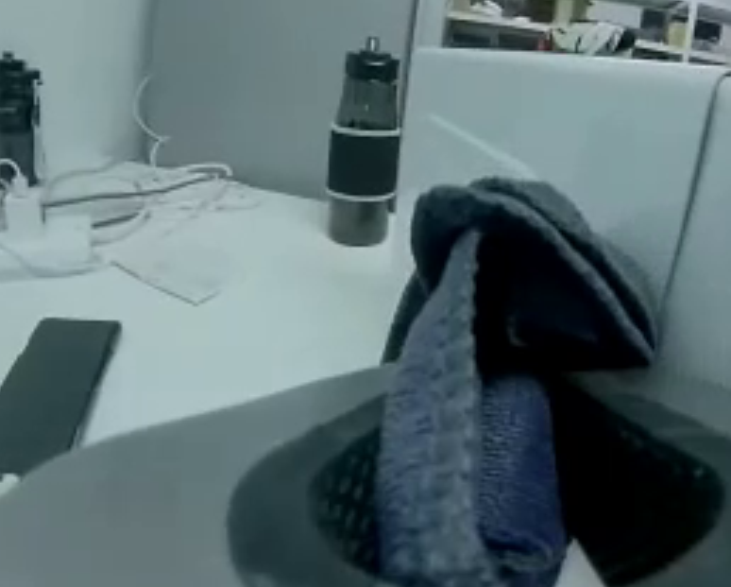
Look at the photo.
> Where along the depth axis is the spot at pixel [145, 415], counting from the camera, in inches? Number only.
12.7
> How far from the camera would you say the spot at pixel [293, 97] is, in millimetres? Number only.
726
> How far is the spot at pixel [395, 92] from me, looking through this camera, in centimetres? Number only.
50.6
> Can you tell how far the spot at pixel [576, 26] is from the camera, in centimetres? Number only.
113.2
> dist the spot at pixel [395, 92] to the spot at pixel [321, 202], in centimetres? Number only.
26.2
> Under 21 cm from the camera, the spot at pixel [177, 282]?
no
